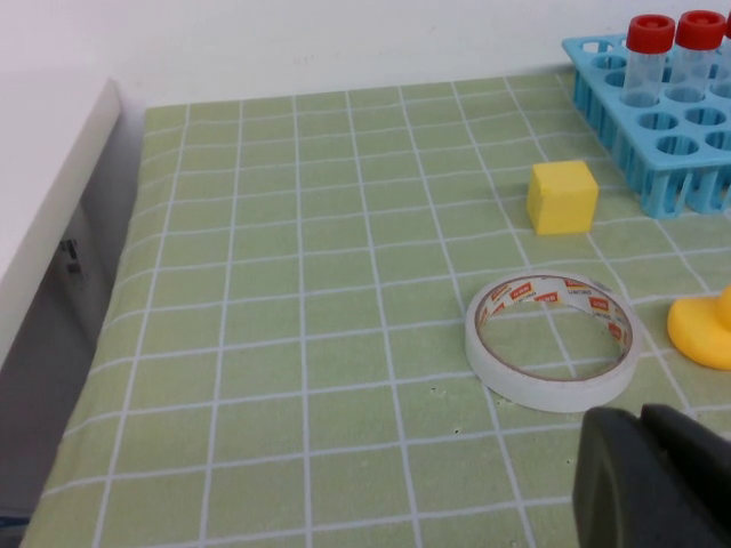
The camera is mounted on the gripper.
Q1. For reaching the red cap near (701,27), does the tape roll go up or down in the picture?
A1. Up.

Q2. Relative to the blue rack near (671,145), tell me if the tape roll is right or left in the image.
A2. Left.

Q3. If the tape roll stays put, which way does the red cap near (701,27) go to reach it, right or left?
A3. Left.

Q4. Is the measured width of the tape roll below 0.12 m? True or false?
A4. True.

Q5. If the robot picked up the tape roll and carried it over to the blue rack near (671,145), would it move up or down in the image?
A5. Up.

